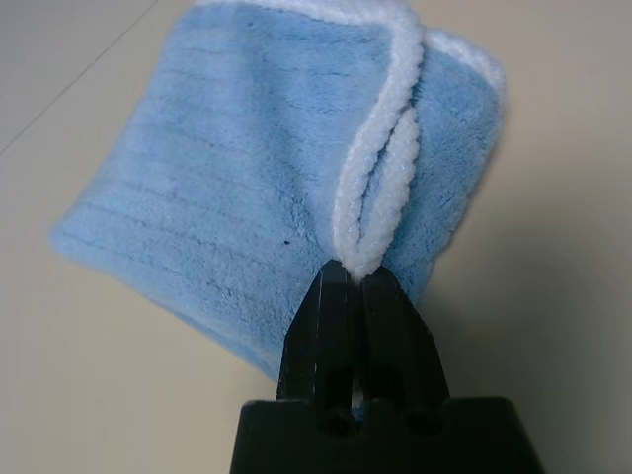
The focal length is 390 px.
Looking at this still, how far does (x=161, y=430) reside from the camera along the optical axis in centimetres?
14.7

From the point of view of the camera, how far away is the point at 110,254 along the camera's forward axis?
149mm

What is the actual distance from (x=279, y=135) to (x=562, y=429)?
12.5cm

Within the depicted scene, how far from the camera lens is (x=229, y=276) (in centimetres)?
13.1

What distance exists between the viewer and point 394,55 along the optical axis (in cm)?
13.9

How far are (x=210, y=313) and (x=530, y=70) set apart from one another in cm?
15.2

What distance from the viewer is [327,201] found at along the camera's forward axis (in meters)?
0.130

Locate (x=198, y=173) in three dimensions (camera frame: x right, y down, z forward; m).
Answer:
(-0.043, -0.025, 0.149)

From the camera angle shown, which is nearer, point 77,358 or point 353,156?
point 353,156

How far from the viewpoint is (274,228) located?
0.436ft

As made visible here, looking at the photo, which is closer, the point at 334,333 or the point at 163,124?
the point at 334,333

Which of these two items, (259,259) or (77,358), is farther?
(77,358)

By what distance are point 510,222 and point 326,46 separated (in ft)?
0.318

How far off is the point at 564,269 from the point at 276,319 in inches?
3.48

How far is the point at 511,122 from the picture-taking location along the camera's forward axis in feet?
0.467

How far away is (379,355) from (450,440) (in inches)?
0.95

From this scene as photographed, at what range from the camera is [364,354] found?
8.6cm

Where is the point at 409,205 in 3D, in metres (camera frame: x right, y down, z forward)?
(0.032, -0.010, 0.125)

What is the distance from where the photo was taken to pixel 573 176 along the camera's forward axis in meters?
0.126

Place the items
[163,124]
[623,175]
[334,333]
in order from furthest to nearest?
[163,124]
[623,175]
[334,333]

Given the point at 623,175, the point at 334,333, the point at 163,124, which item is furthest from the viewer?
the point at 163,124

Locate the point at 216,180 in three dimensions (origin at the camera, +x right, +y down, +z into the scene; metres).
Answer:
(-0.035, -0.022, 0.146)

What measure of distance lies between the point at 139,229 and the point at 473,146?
0.404 ft
